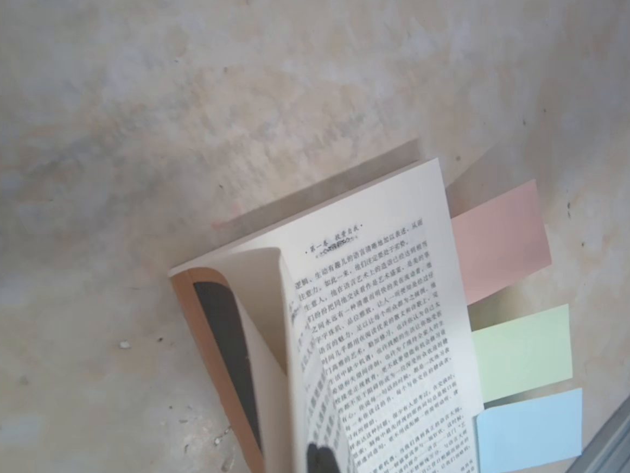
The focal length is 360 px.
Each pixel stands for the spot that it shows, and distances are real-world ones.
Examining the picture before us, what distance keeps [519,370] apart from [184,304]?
0.764 feet

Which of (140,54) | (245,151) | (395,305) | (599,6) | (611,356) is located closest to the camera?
(140,54)

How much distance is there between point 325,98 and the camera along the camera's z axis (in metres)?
0.176

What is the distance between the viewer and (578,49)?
0.258 meters

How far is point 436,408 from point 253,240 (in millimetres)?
160

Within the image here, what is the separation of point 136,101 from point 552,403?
0.314 metres

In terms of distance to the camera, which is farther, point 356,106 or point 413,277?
point 413,277

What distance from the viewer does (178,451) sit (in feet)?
0.533

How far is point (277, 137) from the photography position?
0.167m

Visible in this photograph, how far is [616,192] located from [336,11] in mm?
265

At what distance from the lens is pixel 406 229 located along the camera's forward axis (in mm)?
202

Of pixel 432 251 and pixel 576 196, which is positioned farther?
pixel 576 196

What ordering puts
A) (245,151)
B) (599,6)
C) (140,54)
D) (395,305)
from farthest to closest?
1. (599,6)
2. (395,305)
3. (245,151)
4. (140,54)

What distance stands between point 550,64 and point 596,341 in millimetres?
212

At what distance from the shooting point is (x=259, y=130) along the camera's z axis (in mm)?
162

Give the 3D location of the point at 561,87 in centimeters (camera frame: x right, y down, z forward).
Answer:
(16.0, -9.2, 25.5)

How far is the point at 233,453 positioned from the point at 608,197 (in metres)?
0.316

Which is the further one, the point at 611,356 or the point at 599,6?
the point at 611,356

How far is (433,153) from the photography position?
211 mm

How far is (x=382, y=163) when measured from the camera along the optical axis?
0.643 feet

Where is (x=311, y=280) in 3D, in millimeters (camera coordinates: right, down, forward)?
(-2, 20, 179)

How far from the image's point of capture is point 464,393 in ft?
0.790

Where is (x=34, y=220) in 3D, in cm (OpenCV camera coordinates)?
(-10.4, -0.5, 12.6)
